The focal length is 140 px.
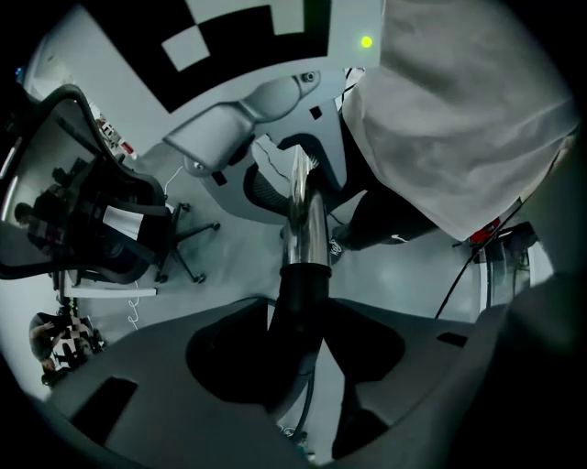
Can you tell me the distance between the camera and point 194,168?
69 mm

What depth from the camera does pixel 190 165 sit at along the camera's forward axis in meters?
0.07

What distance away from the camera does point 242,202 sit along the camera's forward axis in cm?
11.2

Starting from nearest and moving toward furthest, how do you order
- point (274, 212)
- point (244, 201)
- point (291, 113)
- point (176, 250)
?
point (291, 113)
point (244, 201)
point (274, 212)
point (176, 250)

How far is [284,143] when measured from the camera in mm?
88

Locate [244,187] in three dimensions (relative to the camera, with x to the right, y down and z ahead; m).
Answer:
(-0.039, -0.036, 0.102)

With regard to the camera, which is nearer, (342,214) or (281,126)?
(281,126)

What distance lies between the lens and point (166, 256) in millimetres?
781

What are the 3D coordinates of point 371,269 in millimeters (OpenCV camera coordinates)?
(529, 255, 864)

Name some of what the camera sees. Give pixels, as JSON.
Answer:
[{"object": "black cuff", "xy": [300, 298]}, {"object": "chrome wand", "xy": [307, 215]}]

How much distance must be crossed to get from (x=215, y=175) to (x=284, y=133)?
0.05 meters

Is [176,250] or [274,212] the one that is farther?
[176,250]

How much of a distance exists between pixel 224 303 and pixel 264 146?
138.1 cm

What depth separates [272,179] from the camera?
3.563 feet

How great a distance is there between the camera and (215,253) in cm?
91.2

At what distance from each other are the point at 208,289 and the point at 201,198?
75.1 centimetres

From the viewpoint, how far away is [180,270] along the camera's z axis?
86.9cm

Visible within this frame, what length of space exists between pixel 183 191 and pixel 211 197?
34.8cm
